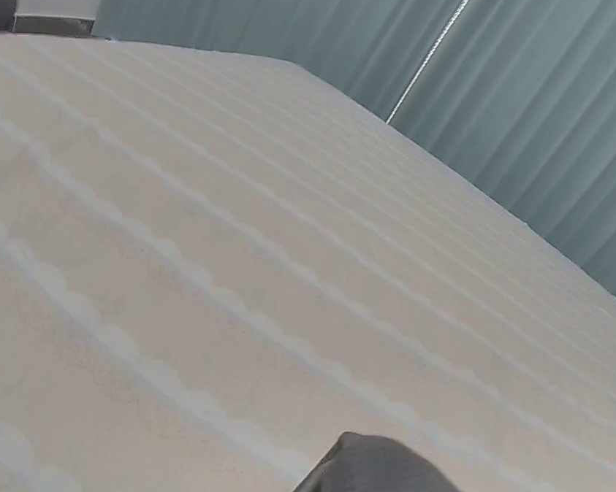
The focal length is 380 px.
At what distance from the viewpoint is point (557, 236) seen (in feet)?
4.244

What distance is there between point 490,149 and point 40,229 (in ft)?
4.639

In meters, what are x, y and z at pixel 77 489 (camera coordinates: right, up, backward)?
(-0.099, -0.097, -0.130)

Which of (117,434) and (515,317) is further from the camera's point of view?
(515,317)

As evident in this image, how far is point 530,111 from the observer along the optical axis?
118.8cm

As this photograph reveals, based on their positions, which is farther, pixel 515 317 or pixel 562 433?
pixel 515 317

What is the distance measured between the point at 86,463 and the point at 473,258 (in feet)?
1.798

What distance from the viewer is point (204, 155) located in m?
0.403

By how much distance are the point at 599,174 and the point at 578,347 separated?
1033 mm

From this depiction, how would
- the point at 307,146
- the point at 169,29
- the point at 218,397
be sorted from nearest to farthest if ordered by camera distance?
1. the point at 218,397
2. the point at 307,146
3. the point at 169,29

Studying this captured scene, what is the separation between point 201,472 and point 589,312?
2.731ft

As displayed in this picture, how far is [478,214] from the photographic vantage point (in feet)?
2.602

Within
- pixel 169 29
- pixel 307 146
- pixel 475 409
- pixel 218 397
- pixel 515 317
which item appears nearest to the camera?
pixel 218 397

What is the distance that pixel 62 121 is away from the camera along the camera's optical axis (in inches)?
12.99

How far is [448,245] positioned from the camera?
1.755ft

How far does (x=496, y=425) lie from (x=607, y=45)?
142.7 centimetres

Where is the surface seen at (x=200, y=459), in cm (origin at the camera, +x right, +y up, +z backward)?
(-5.4, -10.0, -16.4)

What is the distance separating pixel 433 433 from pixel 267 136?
1.453 ft

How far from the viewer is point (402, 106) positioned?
1.381 metres

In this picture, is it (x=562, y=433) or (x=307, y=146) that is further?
(x=307, y=146)

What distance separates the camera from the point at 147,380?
0.609 feet

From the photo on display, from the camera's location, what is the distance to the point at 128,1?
1688mm

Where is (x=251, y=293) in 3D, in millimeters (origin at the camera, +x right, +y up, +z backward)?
(-41, -34, -271)
